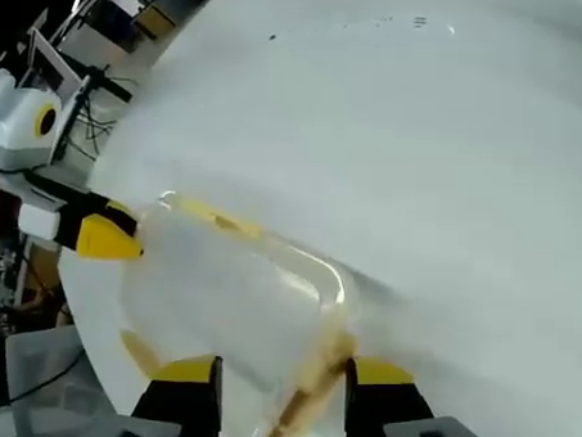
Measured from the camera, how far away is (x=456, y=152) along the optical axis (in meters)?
0.169

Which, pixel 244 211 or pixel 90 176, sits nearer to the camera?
pixel 244 211

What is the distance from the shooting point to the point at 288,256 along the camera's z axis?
18.7 cm

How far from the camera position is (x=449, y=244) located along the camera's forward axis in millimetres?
153

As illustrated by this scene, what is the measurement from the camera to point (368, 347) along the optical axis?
0.511 ft

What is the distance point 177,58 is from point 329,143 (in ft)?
1.756

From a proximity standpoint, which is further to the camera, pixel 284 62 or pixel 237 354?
pixel 284 62

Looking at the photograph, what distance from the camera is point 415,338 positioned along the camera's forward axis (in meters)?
0.144

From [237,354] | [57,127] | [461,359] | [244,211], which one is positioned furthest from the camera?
[57,127]

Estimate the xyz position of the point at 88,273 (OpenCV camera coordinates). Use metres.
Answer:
(-0.378, 0.095, 0.397)

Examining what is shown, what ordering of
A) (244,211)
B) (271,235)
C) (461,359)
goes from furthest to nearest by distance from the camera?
(244,211) → (271,235) → (461,359)

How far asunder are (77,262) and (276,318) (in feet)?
1.721

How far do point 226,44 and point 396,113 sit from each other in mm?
371

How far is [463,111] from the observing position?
17.5 centimetres

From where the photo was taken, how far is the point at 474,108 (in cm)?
17.0

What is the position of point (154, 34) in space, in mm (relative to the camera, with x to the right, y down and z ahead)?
(-2441, -3508, 3729)

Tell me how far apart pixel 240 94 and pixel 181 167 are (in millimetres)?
121

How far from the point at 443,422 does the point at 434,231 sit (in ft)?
0.428

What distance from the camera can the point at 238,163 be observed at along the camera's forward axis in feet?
0.892

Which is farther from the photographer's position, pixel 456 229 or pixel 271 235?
pixel 271 235

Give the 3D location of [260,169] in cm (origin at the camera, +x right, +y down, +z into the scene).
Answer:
(-2.9, -4.7, 25.4)

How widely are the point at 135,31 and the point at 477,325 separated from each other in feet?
20.500

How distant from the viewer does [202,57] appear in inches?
17.59
